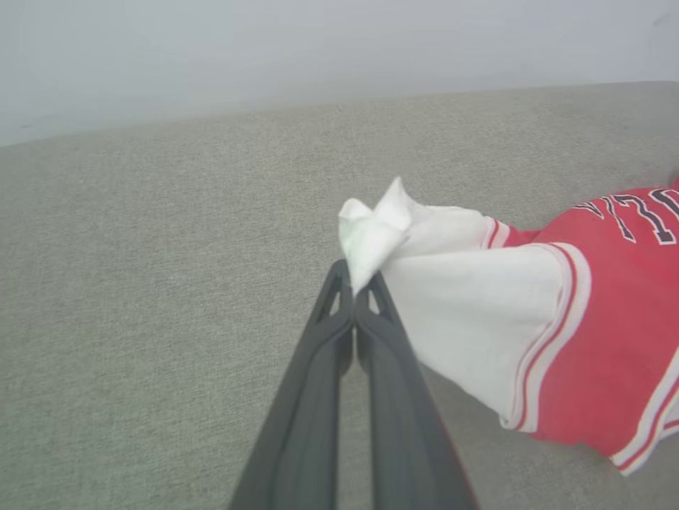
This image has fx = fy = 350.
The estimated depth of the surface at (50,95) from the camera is 48 centimetres.
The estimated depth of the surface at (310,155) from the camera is 32 centimetres.
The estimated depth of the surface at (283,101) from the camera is 55 centimetres.
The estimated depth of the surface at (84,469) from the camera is 18 centimetres.
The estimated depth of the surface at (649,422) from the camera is 16 centimetres.
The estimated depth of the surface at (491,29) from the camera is 52 centimetres.
